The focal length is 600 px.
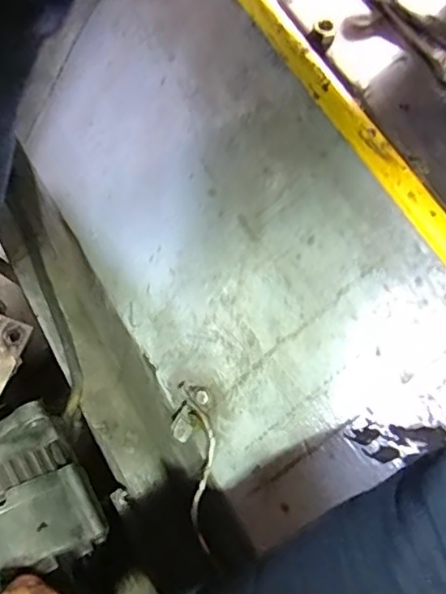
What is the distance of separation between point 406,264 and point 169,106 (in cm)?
20.3

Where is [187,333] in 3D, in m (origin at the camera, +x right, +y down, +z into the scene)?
(-0.026, 0.027, 0.428)

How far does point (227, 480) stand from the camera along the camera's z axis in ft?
1.329

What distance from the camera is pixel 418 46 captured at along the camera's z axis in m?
0.374

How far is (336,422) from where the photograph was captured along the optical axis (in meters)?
0.366

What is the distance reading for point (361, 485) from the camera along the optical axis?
0.352 meters

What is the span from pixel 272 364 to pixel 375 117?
0.158 metres

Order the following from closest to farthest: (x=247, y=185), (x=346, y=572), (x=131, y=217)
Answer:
(x=346, y=572) < (x=247, y=185) < (x=131, y=217)

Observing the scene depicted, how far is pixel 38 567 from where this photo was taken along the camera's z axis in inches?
14.96

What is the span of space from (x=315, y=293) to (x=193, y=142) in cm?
13.6

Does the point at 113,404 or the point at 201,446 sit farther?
the point at 113,404

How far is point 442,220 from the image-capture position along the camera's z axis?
12.31 inches

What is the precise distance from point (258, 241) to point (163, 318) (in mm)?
96

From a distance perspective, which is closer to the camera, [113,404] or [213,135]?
[213,135]

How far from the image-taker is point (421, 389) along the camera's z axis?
1.109 ft

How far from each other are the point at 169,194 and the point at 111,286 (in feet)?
0.287

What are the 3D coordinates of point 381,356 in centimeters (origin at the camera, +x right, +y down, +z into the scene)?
(9.2, 3.5, 35.2)

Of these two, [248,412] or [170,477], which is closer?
[248,412]

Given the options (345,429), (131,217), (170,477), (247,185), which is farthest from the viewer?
(170,477)

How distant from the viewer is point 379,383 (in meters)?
0.352

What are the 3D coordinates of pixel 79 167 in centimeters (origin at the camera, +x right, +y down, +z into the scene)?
(-11.6, -10.3, 48.5)

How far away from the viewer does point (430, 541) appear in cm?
23.1

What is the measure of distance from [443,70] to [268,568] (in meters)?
0.293
